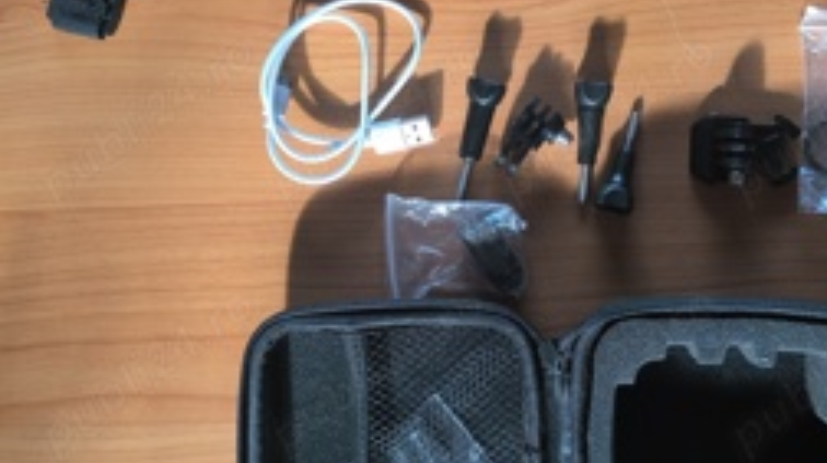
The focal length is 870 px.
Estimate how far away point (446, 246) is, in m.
0.34
